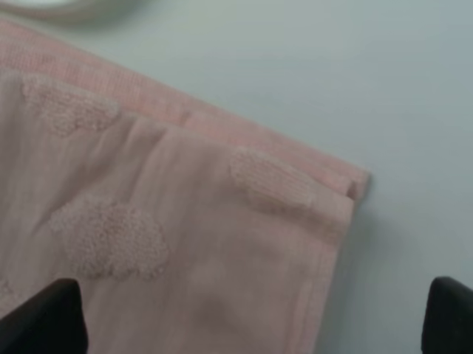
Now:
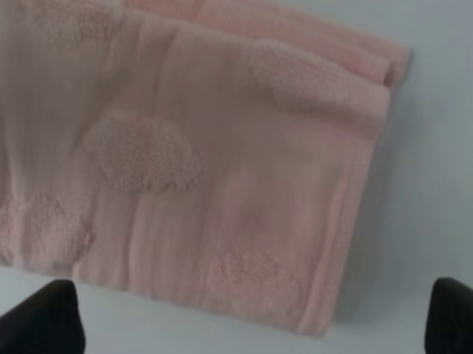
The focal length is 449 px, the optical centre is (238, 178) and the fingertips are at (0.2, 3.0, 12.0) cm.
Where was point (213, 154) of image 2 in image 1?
[182, 244]
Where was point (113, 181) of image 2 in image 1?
[73, 262]
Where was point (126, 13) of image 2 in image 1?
[121, 112]
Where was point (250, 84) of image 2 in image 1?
[227, 182]
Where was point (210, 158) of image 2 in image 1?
[178, 248]
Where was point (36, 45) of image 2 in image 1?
[28, 129]
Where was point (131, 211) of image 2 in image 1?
[86, 296]
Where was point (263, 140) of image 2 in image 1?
[233, 235]
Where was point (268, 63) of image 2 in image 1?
[246, 166]
